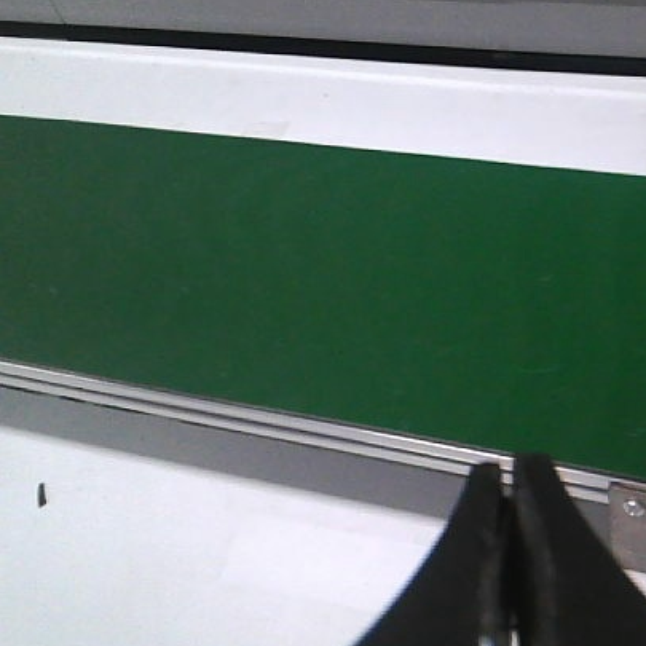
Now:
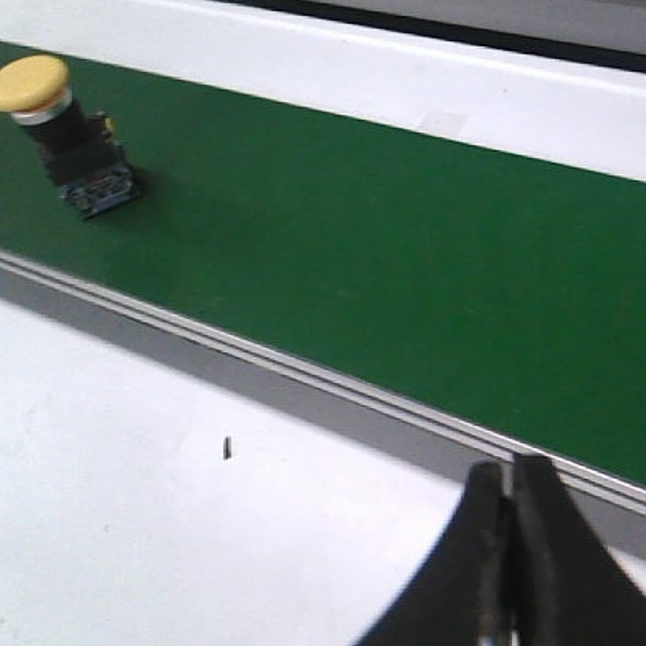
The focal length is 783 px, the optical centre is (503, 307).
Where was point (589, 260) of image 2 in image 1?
[404, 236]
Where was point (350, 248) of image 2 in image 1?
[152, 255]
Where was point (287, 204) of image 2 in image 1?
[83, 220]
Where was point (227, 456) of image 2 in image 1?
[42, 503]
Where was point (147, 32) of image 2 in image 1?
out of view
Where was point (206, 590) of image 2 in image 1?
[26, 644]
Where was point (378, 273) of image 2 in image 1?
[184, 276]
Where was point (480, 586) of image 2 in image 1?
on the gripper
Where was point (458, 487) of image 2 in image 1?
[300, 491]
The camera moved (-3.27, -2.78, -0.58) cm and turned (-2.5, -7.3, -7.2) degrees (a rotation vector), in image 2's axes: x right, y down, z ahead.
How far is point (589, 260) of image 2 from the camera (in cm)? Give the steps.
Match in image 1: (404, 236)
Lens distortion: small
Corrected for the turn = (404, 236) rotated by (2.5, 7.3, 7.2) degrees = (516, 196)
Shift in x = 516 - 589 = -73 px
Pixels from centre = 516 - 503 = 13 px
Depth = (focal length * move right - pixels from centre * move ahead) / shift = (783 * (-3.27) - 13 * (-0.58)) / (-73) = (-2560.41 - (-7.54)) / (-73) = -2552.87 / (-73) = 35.0 cm
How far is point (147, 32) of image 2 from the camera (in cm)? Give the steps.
Match in image 1: out of view, so can't triangulate
Depth ≈ 66.3 cm
